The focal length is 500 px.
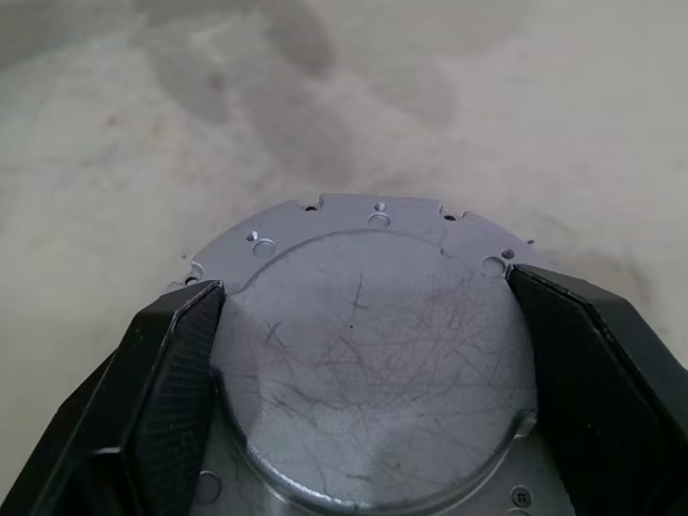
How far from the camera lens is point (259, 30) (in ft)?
0.714

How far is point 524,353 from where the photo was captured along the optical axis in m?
0.093

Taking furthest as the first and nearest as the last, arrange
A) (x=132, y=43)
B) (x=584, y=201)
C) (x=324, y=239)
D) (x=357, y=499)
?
1. (x=132, y=43)
2. (x=584, y=201)
3. (x=324, y=239)
4. (x=357, y=499)

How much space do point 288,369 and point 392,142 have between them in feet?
0.375

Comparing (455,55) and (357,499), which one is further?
(455,55)

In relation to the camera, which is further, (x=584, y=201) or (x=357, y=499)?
(x=584, y=201)

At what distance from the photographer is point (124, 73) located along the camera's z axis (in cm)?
20.6

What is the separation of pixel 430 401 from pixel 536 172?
0.357 ft

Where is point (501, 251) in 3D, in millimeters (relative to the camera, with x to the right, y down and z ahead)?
(34, -1, 110)

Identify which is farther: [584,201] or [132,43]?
[132,43]

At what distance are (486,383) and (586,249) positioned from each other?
80 millimetres

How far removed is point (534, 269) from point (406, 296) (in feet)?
0.088

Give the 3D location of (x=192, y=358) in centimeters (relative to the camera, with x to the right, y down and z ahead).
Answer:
(-2.5, 1.6, 8.0)

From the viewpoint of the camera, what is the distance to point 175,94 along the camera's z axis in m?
0.196

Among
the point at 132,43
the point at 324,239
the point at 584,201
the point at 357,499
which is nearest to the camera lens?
the point at 357,499

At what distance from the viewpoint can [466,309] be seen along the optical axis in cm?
9.8

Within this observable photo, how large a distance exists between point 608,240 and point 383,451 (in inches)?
4.19

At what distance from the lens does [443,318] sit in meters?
0.096

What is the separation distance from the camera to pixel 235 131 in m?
0.184

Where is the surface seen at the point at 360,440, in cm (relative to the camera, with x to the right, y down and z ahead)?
(0.3, 3.0, 8.2)

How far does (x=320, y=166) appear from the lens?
0.573 feet

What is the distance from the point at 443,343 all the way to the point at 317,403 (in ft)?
0.085

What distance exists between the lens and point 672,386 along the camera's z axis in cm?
6.2
